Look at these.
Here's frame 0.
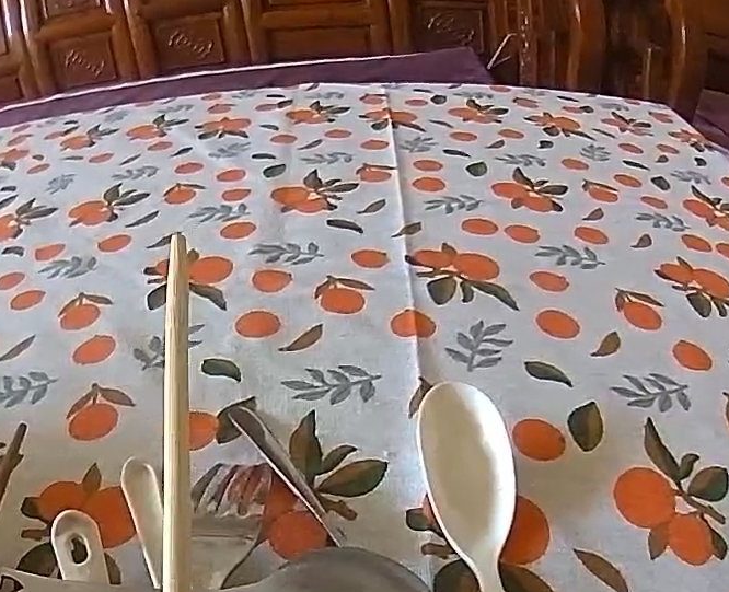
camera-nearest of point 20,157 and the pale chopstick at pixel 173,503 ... the pale chopstick at pixel 173,503
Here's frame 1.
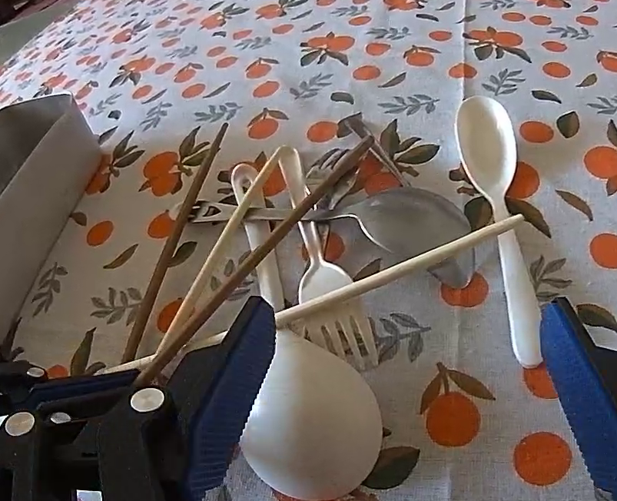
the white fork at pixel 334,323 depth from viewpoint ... 18.9 centimeters
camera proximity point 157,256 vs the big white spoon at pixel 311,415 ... the big white spoon at pixel 311,415
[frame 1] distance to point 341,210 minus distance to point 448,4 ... -15.1 centimeters
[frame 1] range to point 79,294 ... 25.5 centimeters
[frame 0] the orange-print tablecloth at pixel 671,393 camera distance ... 27.2 centimeters
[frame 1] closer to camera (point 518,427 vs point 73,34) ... point 518,427
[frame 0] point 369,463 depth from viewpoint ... 23.6 centimeters
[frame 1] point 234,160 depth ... 29.5 centimeters
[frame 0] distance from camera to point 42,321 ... 32.0 centimeters
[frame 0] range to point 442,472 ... 21.8 centimeters
